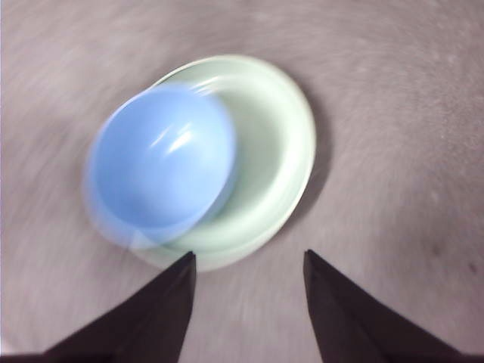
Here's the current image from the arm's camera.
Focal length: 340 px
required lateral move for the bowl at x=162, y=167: left
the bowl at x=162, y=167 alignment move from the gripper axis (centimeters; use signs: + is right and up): (-8.4, -3.7)
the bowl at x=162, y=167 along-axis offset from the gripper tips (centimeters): 21.3
